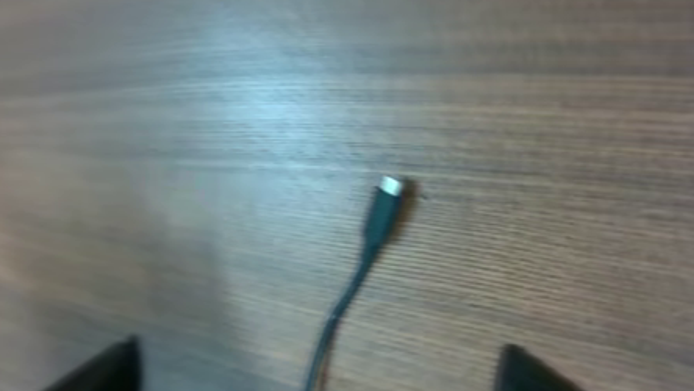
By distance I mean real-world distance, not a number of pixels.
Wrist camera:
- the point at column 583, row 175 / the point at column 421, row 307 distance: 85 mm
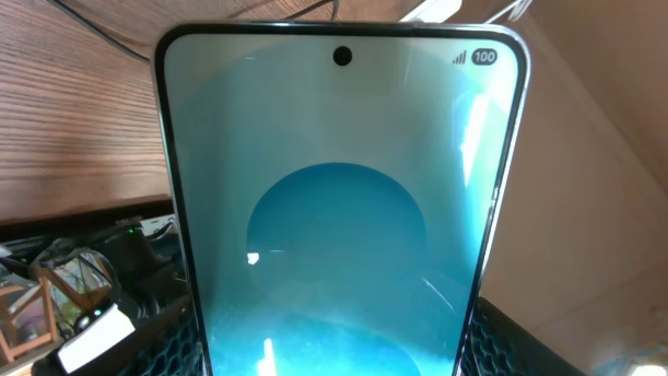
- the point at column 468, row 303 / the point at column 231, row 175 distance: 64 mm
